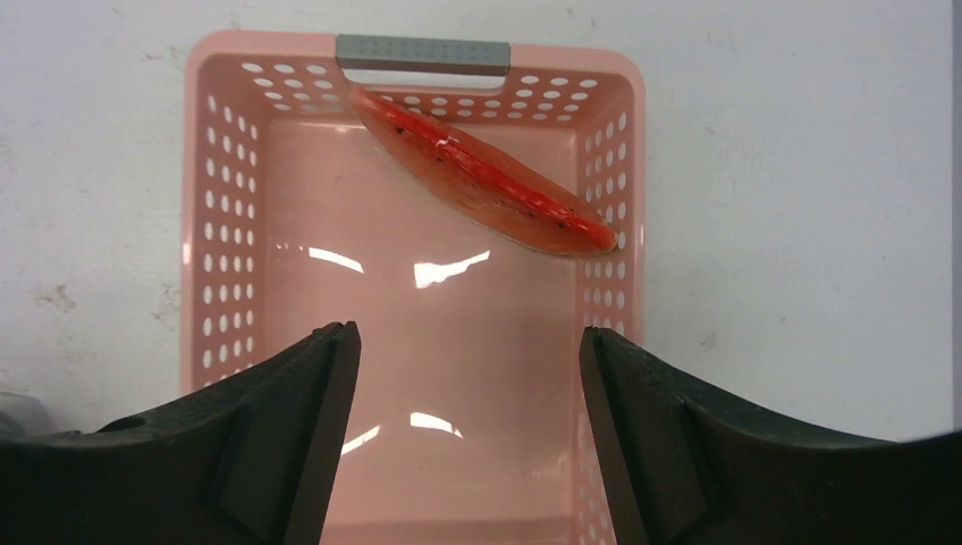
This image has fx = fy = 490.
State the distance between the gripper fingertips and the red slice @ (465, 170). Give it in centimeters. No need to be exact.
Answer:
13 centimeters.
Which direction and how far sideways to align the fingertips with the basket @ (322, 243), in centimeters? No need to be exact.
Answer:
9 centimeters left.
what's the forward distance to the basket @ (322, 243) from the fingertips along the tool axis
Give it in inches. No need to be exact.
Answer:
5 inches.
